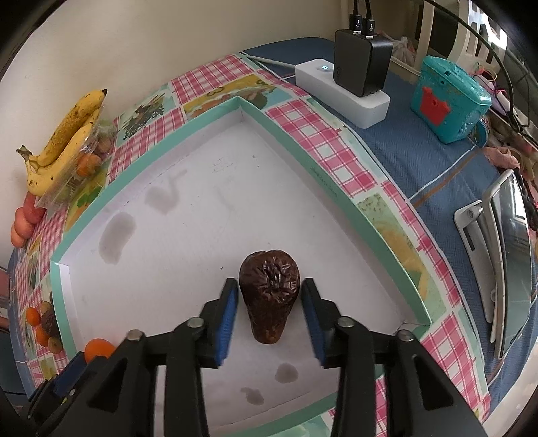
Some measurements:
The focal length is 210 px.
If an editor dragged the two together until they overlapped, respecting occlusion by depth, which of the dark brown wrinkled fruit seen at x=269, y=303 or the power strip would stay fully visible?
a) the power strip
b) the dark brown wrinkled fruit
b) the dark brown wrinkled fruit
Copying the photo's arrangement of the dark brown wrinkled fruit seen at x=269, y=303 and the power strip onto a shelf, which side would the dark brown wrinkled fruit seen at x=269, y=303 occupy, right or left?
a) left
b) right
a) left
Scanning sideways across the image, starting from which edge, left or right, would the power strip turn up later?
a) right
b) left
b) left
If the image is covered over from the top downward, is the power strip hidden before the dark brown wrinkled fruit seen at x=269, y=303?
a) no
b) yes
b) yes
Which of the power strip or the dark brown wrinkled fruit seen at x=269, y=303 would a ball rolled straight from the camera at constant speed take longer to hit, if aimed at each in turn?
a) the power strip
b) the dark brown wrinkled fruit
a) the power strip
